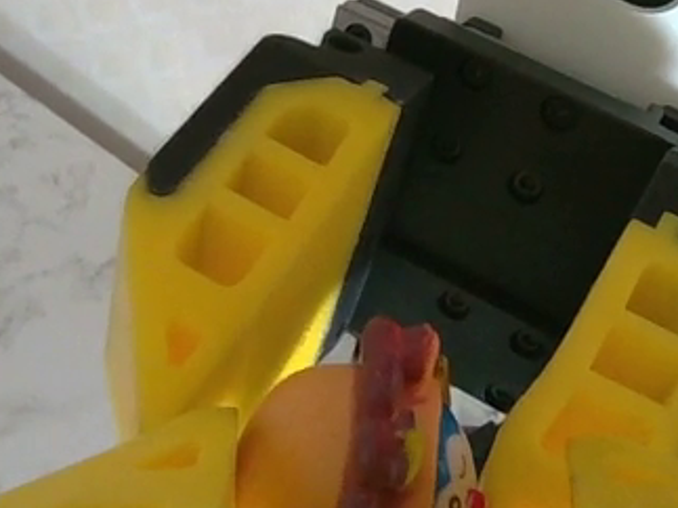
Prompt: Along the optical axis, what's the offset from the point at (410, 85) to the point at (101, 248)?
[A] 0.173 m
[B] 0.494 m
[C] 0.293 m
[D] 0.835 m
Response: [B] 0.494 m

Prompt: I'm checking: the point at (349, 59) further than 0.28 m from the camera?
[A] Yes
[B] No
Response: [B] No

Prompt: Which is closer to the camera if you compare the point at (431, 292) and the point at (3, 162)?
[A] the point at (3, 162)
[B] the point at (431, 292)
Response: [B] the point at (431, 292)

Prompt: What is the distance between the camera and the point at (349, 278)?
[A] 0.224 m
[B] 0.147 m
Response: [B] 0.147 m

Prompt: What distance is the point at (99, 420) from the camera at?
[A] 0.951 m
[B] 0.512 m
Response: [B] 0.512 m

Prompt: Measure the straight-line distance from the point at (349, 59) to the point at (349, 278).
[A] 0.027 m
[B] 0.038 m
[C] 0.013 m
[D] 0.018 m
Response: [B] 0.038 m

